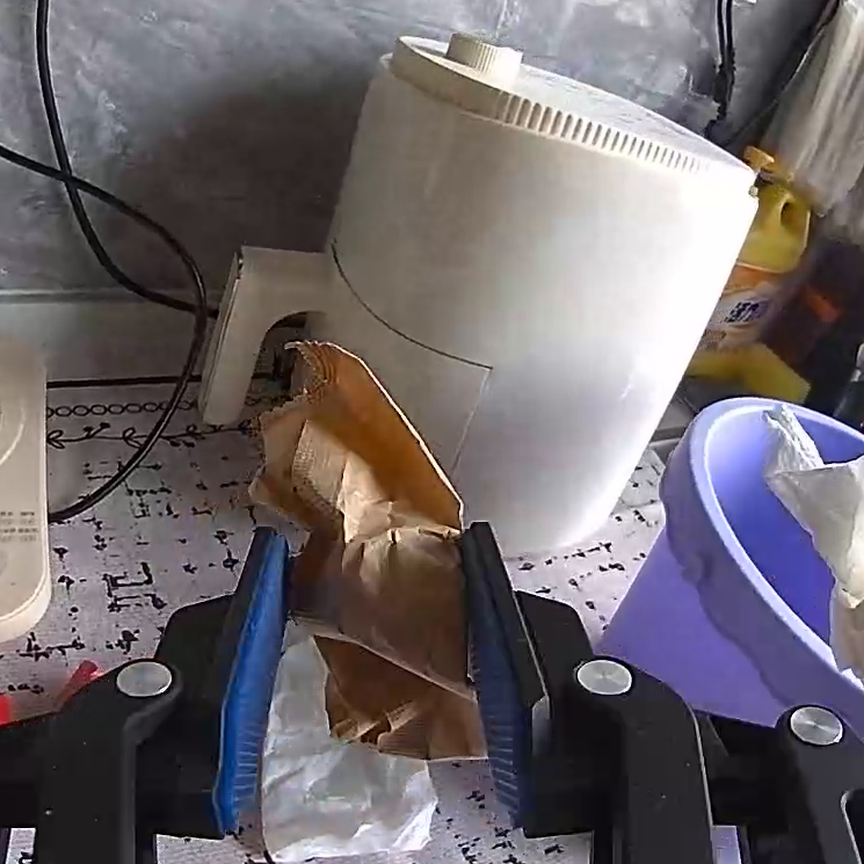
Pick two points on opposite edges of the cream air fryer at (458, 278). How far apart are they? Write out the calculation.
Actual size ≈ 20.8 cm
Endpoints: (332, 223), (680, 376)
Apparent size = √((680 − 332)² + (376 − 223)²) = 380 px
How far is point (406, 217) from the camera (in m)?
0.319
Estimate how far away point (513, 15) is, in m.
0.466
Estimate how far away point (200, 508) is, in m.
0.395
